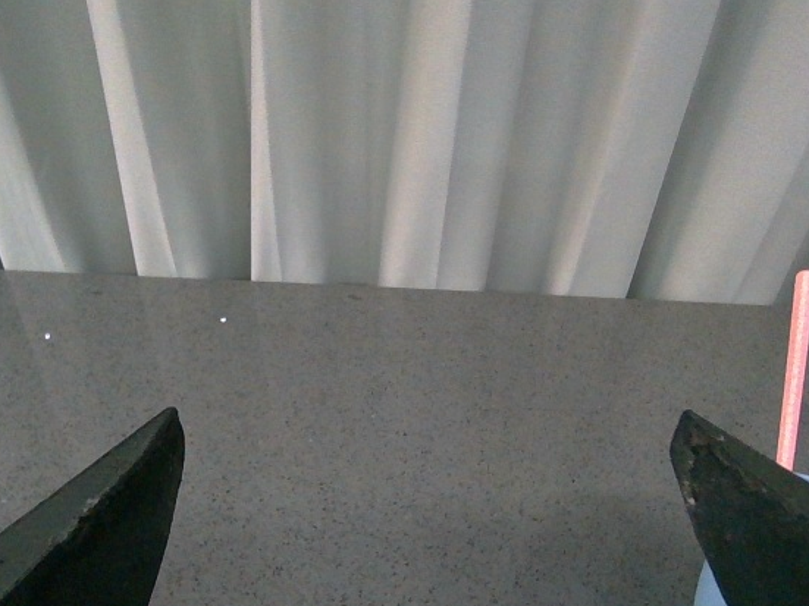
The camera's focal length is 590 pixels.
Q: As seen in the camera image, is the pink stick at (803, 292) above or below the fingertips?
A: above
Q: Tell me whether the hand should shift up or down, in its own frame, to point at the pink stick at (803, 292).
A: down
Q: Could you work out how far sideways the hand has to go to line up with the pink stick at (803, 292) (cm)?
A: right by 21.4 cm
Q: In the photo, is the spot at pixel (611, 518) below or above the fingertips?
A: below
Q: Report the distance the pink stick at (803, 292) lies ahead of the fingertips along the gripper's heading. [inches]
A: approximately 7.2 in
